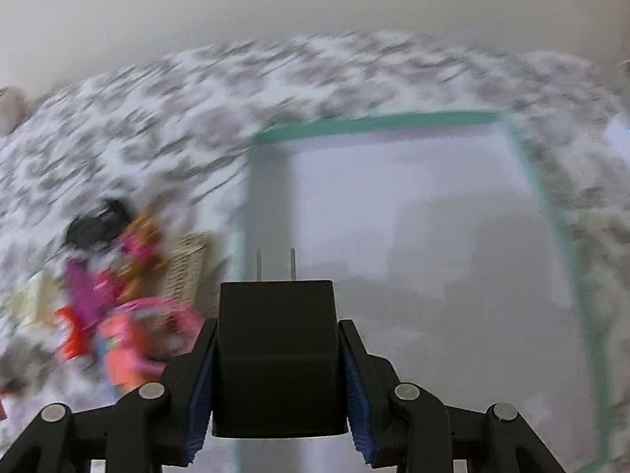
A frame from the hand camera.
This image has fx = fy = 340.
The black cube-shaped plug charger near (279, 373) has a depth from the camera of 8.4 centimeters.
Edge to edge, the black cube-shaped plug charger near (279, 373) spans 3.3 centimeters.
